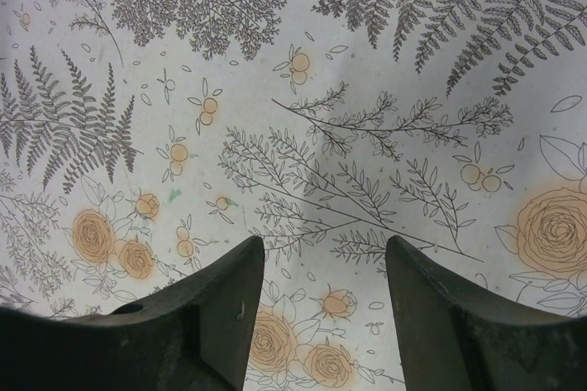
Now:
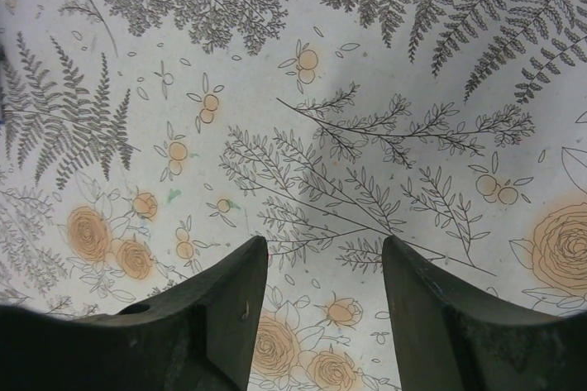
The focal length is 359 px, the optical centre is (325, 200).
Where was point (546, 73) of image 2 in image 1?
[520, 66]
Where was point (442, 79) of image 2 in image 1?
[425, 76]
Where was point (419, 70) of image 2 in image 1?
[403, 68]
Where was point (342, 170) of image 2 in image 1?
[334, 165]
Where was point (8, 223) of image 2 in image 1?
[15, 228]
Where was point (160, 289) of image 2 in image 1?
[161, 288]
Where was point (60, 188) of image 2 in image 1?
[66, 193]
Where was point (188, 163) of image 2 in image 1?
[189, 163]
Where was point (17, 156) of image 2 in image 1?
[26, 163]
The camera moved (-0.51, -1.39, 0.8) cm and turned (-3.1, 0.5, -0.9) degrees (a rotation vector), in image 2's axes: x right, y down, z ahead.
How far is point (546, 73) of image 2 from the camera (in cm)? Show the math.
In image 1: (520, 66)
Lens distortion: small
Without the rotation = (520, 66) rotated by (3.1, -0.5, 0.9) degrees = (522, 47)
Disparity in y = 47 - 73 = -26 px
Pixels from centre = 47 - 200 = -153 px
Depth = (focal length * move down - pixels from centre * move ahead) / disparity = (359 * (-1.39) - (-153) * 0.8) / (-26) = (-499.01 - (-122.4)) / (-26) = -376.61 / (-26) = 14.5 cm
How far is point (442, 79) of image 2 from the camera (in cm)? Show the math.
In image 1: (425, 76)
Lens distortion: small
Without the rotation = (425, 76) rotated by (3.1, -0.5, 0.9) degrees = (426, 56)
Disparity in y = 56 - 79 = -23 px
Pixels from centre = 56 - 200 = -144 px
Depth = (focal length * move down - pixels from centre * move ahead) / disparity = (359 * (-1.39) - (-144) * 0.8) / (-23) = (-499.01 - (-115.2)) / (-23) = -383.81 / (-23) = 16.7 cm
